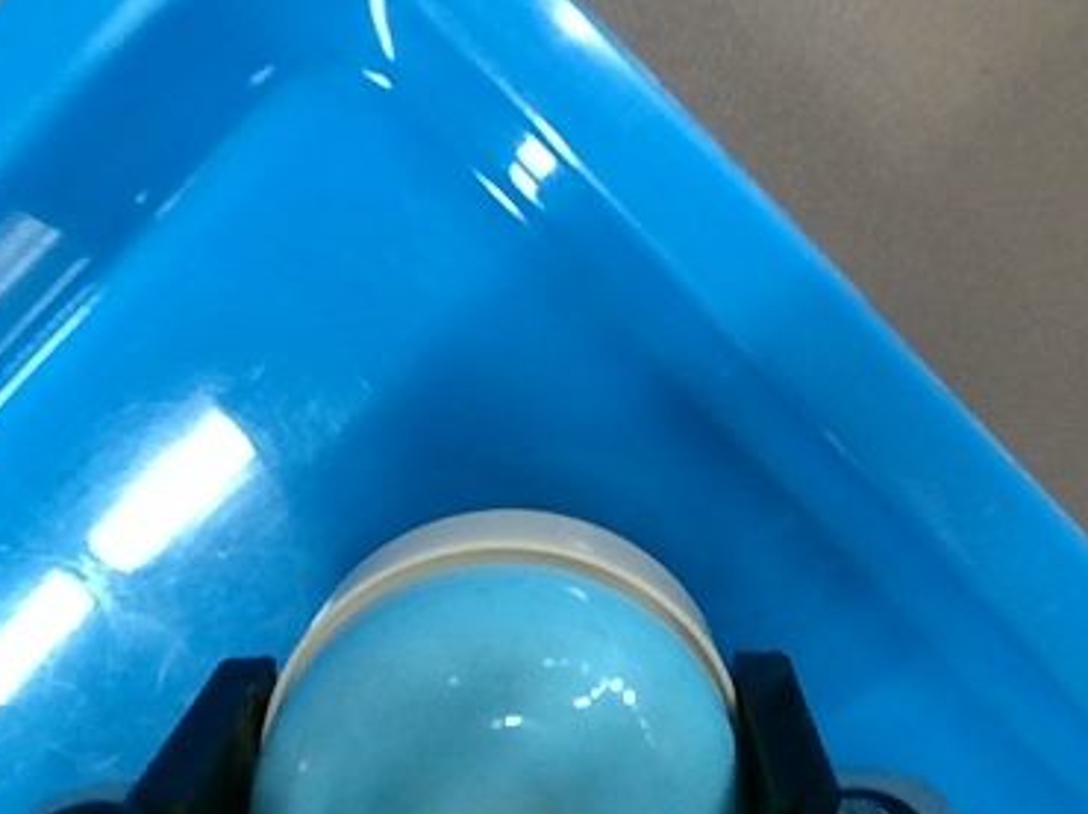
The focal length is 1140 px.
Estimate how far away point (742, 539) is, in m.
0.164
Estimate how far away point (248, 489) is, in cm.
16.7
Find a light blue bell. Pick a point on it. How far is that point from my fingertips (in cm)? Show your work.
Where the fingertips would meet: pixel (502, 700), depth ≈ 16.4 cm
Light blue bell: pixel (498, 756), depth ≈ 11.5 cm
Forward = object depth − fingertip depth = 11.5 − 16.4 = -4.9 cm
Right of the fingertips ≈ 0.3 cm
Down from the fingertips ≈ -1.2 cm
Straight-line distance = √(forward² + right² + down²) = √((-4.9)² + 0.3² + (-1.2)²) = 5.1 cm
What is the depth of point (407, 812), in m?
0.113
